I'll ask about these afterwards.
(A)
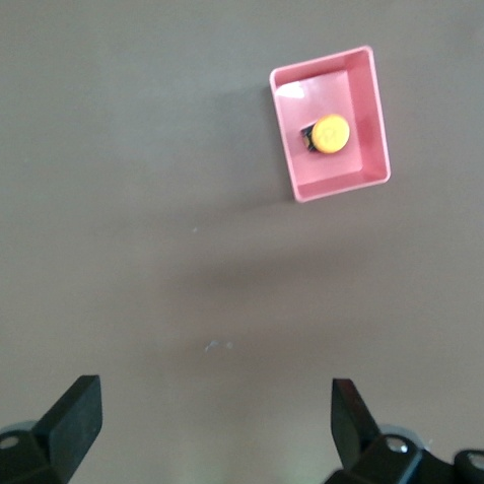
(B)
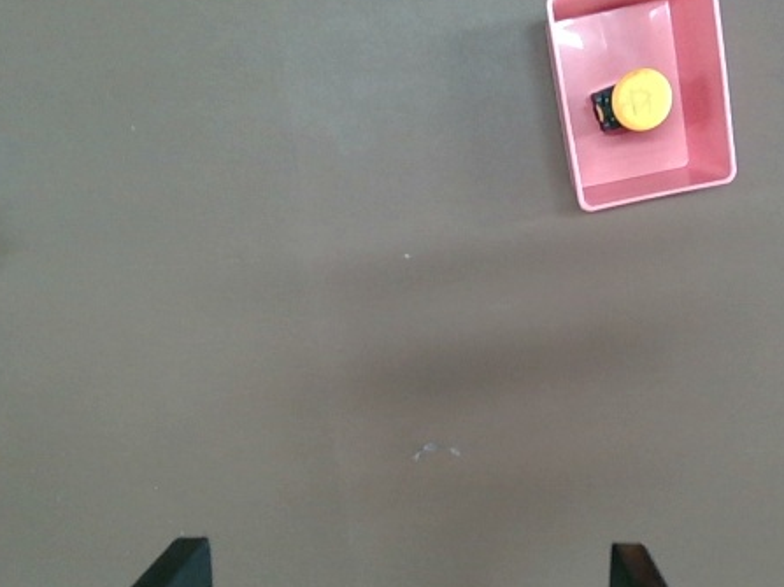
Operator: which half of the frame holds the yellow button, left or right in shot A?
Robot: Right.
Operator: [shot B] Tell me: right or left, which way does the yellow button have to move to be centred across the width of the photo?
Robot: Left.
